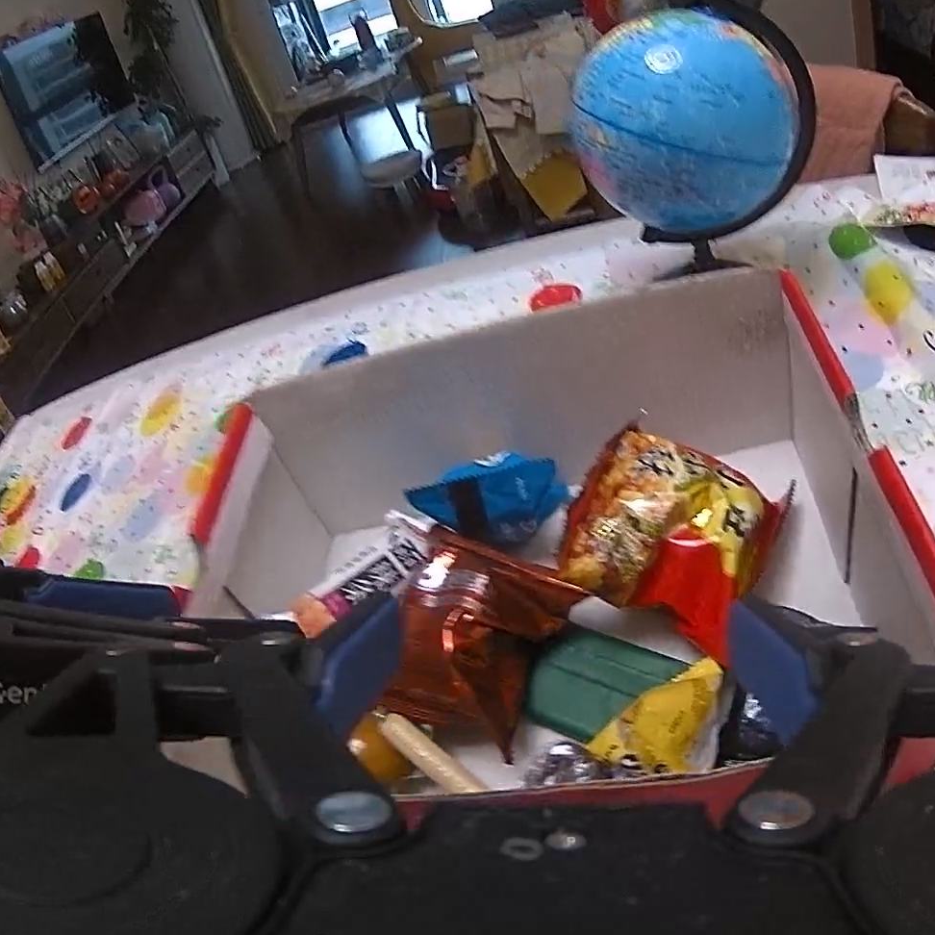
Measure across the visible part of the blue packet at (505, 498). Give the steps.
True size: about 6.1 cm
Opposite edges: (438, 521), (559, 481)
Size in the image = sqrt((559 - 438)^2 + (521 - 481)^2) = 127 px
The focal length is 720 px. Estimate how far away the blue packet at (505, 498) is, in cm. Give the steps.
Distance = focal length * true size / size in the image = 720 * 6.1 / 127 = 34.6 cm
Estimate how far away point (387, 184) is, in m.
2.83
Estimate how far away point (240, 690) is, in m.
0.08
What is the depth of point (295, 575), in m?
0.36
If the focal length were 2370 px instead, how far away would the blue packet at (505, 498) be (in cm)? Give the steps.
Distance = focal length * true size / size in the image = 2370 * 6.1 / 127 = 113.8 cm
